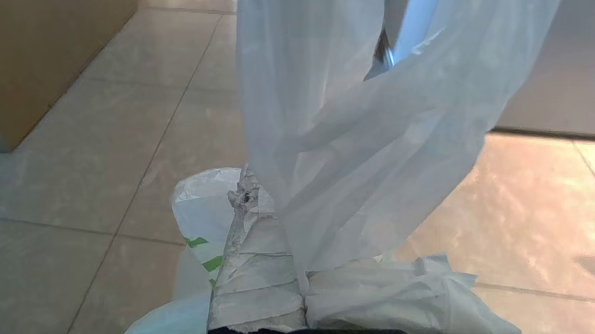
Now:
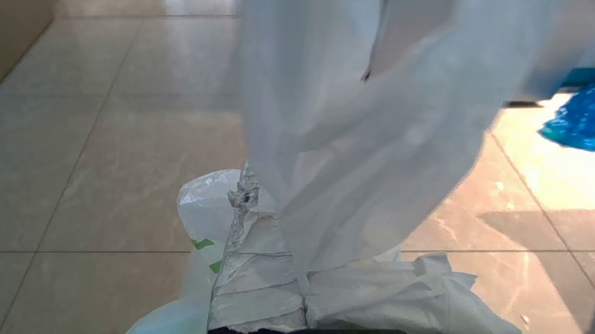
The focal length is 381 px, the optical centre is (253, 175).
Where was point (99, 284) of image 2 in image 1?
[174, 276]
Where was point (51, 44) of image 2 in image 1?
[134, 32]
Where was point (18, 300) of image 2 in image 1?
[98, 280]
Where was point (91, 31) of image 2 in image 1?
[172, 22]
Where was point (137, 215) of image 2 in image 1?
hidden
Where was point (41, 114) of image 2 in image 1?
[123, 100]
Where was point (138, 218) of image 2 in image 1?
hidden
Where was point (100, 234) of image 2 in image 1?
[176, 226]
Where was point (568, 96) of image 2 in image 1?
out of view
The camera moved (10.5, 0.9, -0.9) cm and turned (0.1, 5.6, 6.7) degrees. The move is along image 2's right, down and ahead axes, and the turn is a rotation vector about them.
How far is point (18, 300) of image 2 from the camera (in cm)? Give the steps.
In image 1: (98, 280)
Lens distortion: small
With the camera's turn undone = (98, 280) rotated by (-0.1, -5.6, -6.7) degrees = (67, 306)
Disparity in x = 67 - 18 = 49 px
Pixels from centre = 67 - 253 = -186 px
Depth = (focal length * move right - pixels from centre * move ahead) / disparity = (381 * 10.5 - (-186) * (-0.9)) / 49 = (4000.5 - 167.4) / 49 = 3833.1 / 49 = 78.2 cm
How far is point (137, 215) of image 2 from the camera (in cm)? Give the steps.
In image 1: hidden, so can't triangulate
Estimated depth: about 92.3 cm
